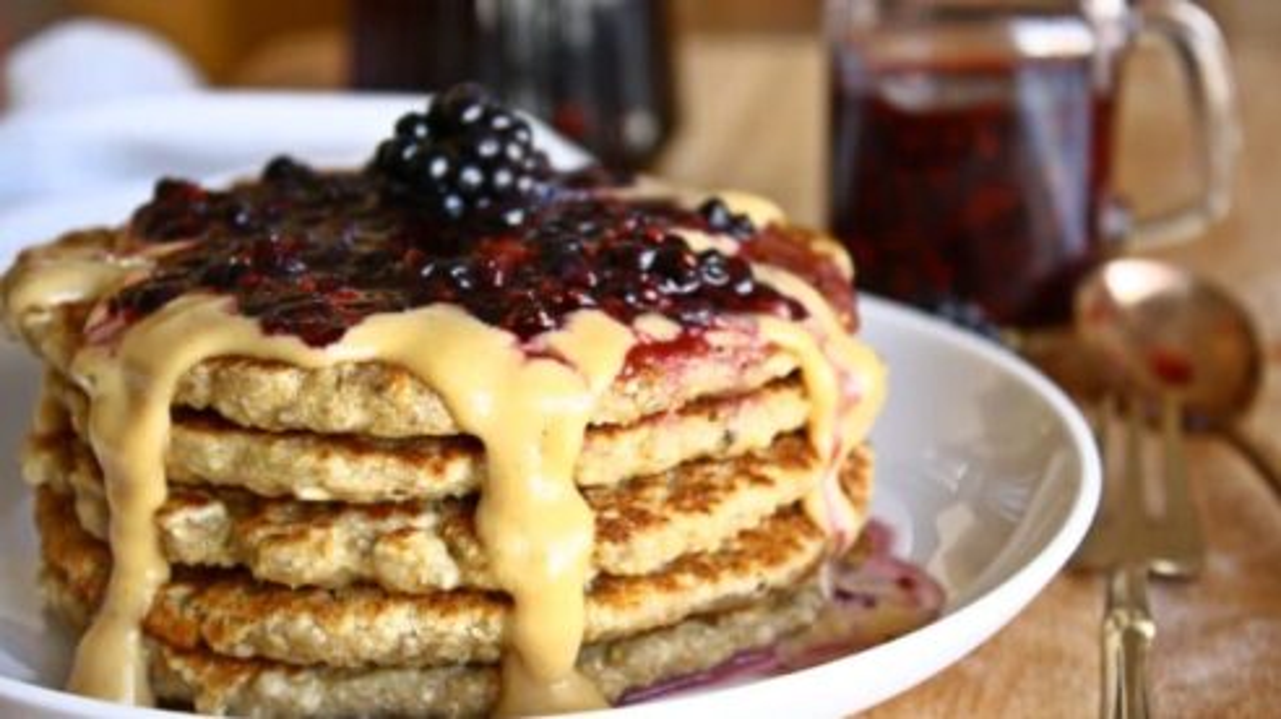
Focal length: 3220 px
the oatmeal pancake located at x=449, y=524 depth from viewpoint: 40.7 centimetres
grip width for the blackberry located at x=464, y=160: 2.4 centimetres
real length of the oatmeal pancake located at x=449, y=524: 10.6 centimetres
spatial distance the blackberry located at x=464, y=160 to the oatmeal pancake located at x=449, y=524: 7.1 centimetres
